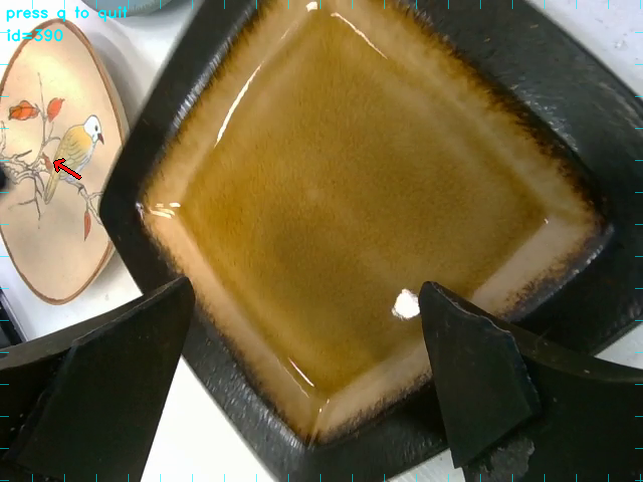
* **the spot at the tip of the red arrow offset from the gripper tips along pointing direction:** 16.3cm
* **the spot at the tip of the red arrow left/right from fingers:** Left: 20.4cm
